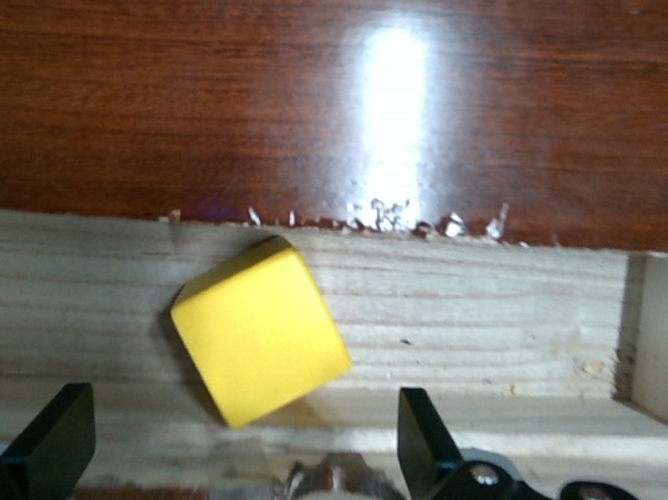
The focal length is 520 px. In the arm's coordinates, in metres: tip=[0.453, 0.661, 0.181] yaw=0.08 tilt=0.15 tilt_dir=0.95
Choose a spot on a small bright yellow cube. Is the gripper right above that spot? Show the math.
Small bright yellow cube: pixel (259, 330)
Spot straight below the gripper: (249, 382)
Error right in the image ≈ 0.003 m
Error up in the image ≈ 0.018 m
Image right, in the arm's axes = (cos(yaw), sin(yaw)) = (cos(0.08), sin(0.08)) = (0.997, 0.080)
Image up, in the arm's axes = (-sin(yaw), cos(yaw)) = (-0.080, 0.997)
Move = error right × image right + error up × image up = 0.003 × (0.997, 0.080) + 0.018 × (-0.080, 0.997) = (0.002, 0.018) m
Target = tip + move = (0.453, 0.661) + (0.002, 0.018) = (0.455, 0.679) m
Distance to move = √(0.002² + 0.018²) = 0.018 m
Lined up (within 0.02 m)? 0.018 < 0.02, so yes
